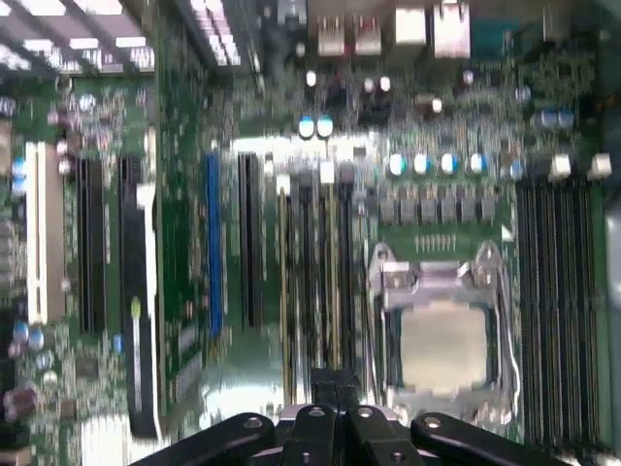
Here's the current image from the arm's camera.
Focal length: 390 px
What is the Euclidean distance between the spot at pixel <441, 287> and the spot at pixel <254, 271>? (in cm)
9.6 cm
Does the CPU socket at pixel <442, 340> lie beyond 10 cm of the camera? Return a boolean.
true
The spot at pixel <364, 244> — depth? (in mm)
198 mm
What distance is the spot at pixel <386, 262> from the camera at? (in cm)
19.8 cm
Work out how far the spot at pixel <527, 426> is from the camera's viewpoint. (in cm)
19.7 cm
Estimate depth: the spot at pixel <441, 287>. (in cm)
19.5 cm
